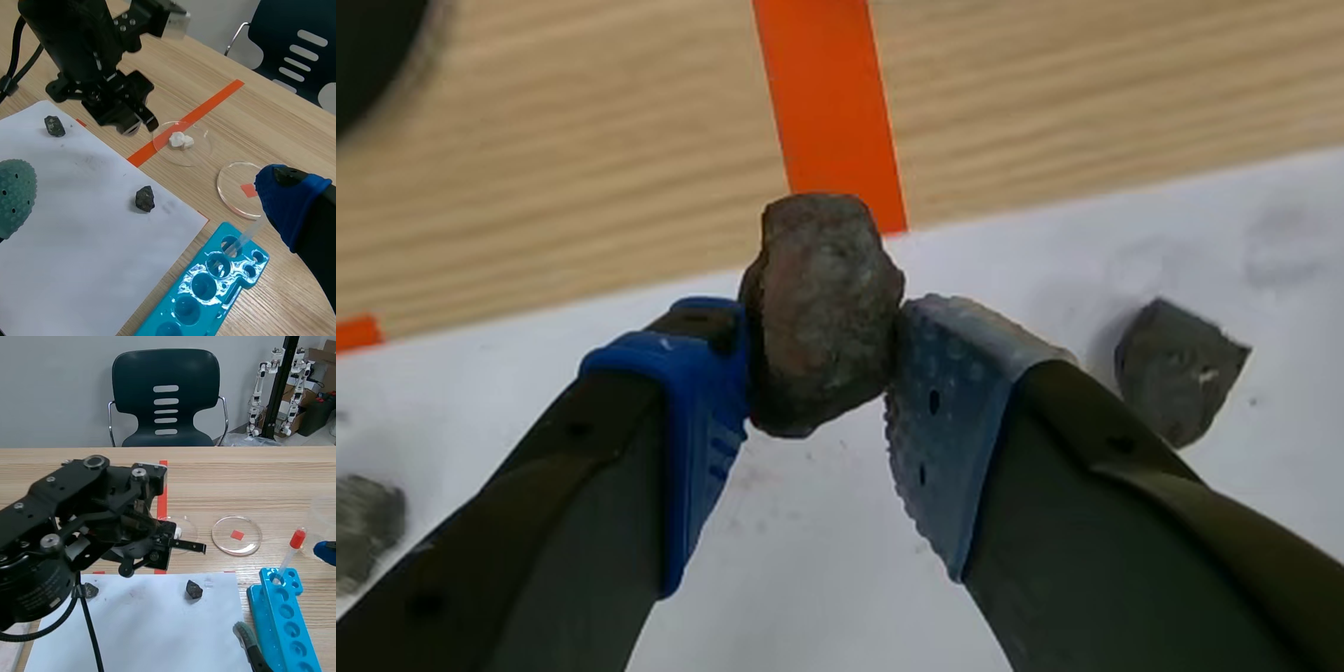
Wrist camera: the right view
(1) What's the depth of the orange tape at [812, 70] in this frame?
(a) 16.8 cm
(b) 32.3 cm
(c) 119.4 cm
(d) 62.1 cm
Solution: (a)
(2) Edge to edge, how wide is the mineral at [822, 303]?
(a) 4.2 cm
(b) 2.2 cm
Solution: (b)
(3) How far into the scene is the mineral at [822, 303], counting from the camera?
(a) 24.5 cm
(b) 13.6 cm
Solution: (b)
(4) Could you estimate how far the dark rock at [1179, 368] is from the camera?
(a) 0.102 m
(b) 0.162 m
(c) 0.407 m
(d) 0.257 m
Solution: (b)
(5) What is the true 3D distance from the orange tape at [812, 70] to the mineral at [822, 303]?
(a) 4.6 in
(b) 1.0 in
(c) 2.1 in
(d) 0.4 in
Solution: (c)
